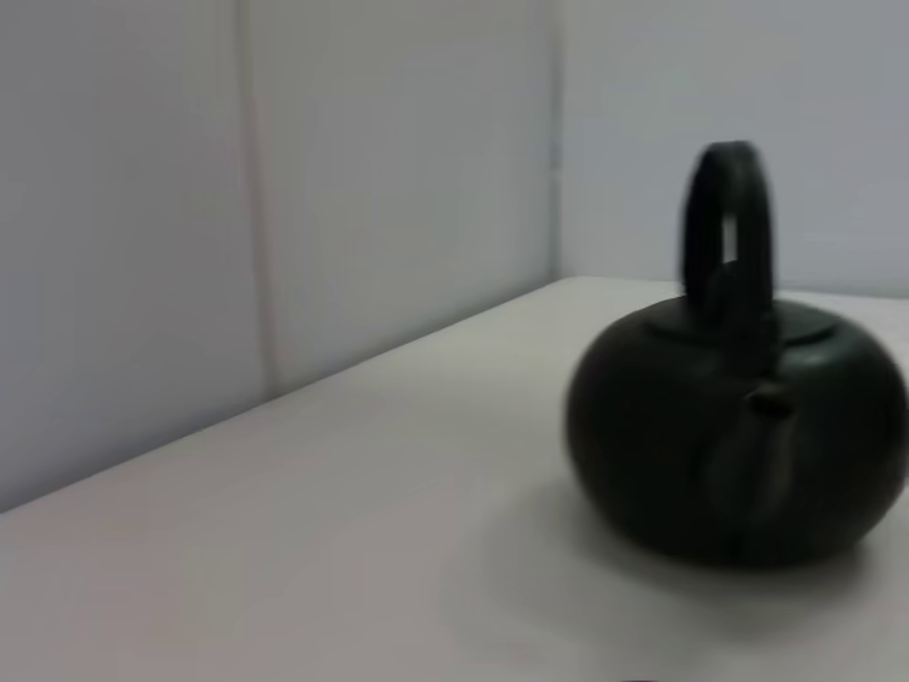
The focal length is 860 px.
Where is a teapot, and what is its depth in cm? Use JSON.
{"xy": [739, 426], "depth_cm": 26.1}
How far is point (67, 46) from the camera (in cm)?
41.2
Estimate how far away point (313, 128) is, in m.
0.557
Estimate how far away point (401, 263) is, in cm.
65.6
